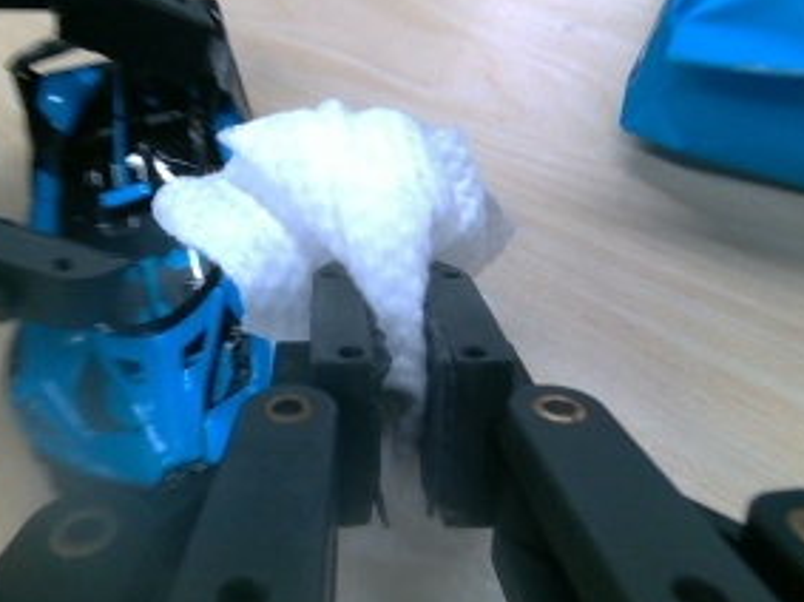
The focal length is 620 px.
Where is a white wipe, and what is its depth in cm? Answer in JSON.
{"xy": [348, 188], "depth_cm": 9.1}
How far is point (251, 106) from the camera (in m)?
0.21
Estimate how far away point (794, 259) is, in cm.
14.3
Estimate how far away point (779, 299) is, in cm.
13.8
